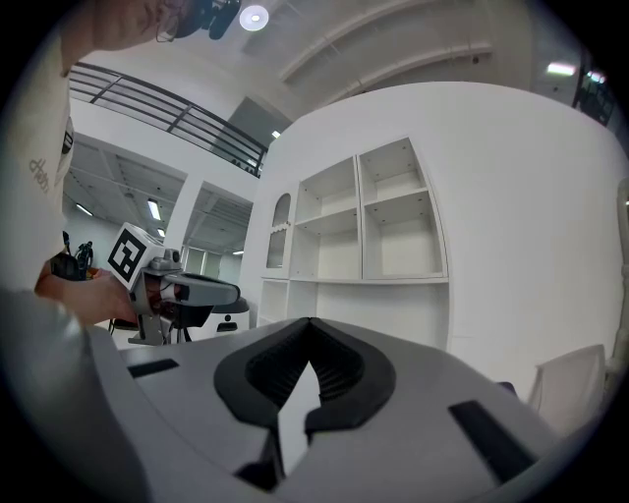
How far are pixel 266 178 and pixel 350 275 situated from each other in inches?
77.83

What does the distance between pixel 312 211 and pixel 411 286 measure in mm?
753

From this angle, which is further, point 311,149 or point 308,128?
point 308,128

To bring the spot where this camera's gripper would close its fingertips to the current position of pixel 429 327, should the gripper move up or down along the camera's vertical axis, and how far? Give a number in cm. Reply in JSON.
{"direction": "down", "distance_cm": 29.9}

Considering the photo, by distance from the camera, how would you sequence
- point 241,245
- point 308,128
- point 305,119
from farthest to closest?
point 241,245
point 305,119
point 308,128

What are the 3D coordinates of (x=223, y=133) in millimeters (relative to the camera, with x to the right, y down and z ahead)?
(-1495, -1967, 1939)

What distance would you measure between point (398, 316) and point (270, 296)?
0.794 metres

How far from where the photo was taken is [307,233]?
943 millimetres

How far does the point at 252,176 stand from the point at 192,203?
107.6 cm

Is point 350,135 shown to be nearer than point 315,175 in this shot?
No

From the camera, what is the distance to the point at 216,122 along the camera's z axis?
6.077ft

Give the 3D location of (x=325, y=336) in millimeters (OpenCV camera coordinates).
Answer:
(9, 56, 84)

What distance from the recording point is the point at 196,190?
1.539 m

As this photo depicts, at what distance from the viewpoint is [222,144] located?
80.42 inches

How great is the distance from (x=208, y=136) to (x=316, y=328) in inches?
120.28

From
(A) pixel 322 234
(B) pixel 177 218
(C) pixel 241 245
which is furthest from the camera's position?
(C) pixel 241 245

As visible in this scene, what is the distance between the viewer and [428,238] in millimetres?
586

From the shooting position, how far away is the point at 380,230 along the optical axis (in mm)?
755

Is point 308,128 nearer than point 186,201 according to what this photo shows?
No

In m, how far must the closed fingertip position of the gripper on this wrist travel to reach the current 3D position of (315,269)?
0.871

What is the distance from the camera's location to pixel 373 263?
605 millimetres

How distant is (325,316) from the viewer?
86.9cm

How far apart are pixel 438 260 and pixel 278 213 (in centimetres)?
95.7

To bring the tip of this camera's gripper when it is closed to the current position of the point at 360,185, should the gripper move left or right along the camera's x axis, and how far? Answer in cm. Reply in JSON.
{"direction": "right", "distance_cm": 23.5}

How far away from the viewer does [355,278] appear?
0.800 meters

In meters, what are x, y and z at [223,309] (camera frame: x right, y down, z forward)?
(-0.680, 0.487, 1.008)

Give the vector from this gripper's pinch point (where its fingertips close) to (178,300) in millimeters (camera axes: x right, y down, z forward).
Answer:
(-167, 16, 43)
